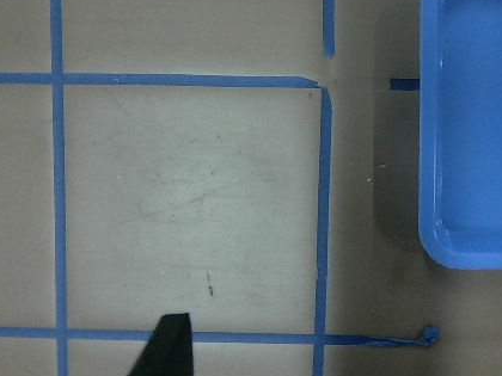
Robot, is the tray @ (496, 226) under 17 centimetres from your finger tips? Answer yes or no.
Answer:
No
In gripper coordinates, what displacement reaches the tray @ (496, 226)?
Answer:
Right 14.6 centimetres, then down 8.0 centimetres, then forward 34.3 centimetres
